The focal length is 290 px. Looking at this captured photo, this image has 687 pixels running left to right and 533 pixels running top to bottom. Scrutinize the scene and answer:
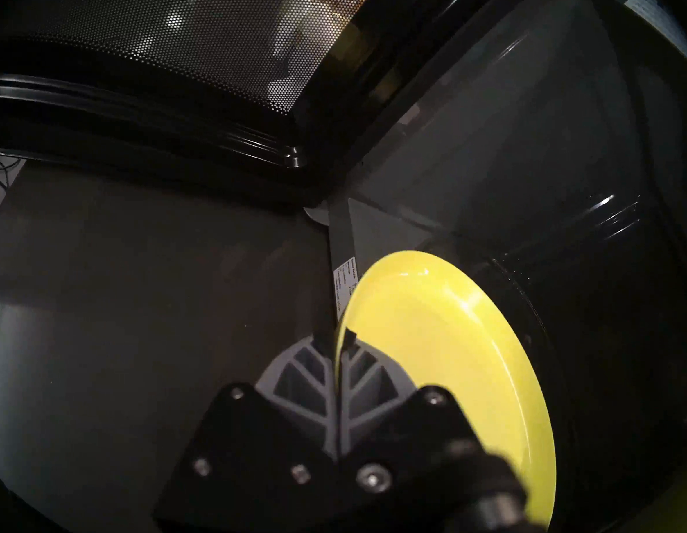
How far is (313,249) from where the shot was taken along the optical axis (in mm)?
251

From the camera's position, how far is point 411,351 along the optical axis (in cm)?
17.1

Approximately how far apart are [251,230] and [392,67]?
15.1cm

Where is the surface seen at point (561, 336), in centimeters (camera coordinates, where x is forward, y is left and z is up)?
(36.4, -30.7, -9.9)

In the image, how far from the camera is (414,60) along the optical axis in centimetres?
15.0

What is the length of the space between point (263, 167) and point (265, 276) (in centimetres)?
8.0

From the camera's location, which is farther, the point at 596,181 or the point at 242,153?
the point at 596,181

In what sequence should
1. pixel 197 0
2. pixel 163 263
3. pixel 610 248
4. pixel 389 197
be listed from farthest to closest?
pixel 610 248
pixel 389 197
pixel 163 263
pixel 197 0

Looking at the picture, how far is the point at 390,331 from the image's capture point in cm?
16.9

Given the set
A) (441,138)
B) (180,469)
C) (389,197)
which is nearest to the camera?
(180,469)

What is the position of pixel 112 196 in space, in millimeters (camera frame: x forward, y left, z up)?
(165, 153, 46)

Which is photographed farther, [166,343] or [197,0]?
[166,343]

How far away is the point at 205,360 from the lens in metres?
0.161

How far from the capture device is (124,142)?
0.147 meters

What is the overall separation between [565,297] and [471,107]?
334 millimetres

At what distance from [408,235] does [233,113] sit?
7.04 inches

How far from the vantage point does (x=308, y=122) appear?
0.184 m

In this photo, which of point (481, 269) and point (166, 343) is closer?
point (166, 343)

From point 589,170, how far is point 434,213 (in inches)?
6.57

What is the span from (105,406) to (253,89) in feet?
0.640

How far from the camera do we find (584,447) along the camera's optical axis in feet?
0.979

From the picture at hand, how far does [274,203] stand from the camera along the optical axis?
0.247 metres

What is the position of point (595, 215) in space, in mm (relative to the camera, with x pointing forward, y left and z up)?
(312, -317, 62)
